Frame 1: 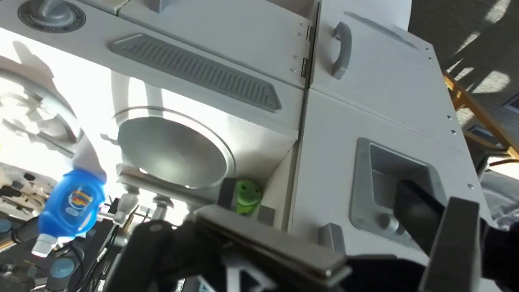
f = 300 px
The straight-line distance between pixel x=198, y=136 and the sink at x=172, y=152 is 60mm.
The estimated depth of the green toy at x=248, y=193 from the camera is 386mm.
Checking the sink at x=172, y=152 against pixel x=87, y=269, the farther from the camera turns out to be pixel x=87, y=269.
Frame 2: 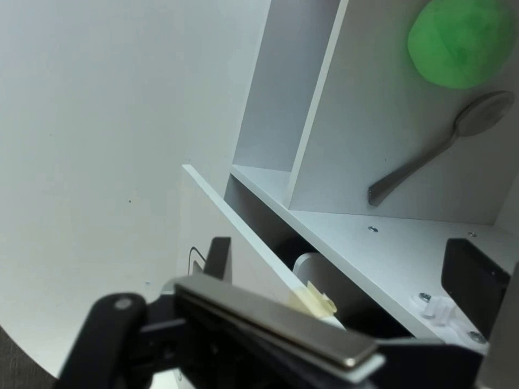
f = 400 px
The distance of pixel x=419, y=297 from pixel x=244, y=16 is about 325mm.
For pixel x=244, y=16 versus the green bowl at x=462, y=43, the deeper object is pixel x=244, y=16.
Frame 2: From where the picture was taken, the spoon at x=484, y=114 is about 341mm away.
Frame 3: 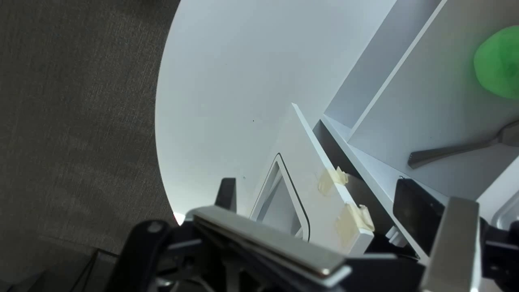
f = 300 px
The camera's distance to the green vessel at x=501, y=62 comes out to 265mm.
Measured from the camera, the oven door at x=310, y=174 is 266mm away.
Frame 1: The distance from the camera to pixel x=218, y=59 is 360mm.
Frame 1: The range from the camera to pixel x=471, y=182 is 383mm.
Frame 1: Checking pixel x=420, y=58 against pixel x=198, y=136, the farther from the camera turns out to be pixel x=420, y=58.
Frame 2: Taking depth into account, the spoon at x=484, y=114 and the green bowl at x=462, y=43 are 112mm apart.
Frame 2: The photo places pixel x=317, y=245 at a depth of 260mm.
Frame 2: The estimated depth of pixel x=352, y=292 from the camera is 307mm.
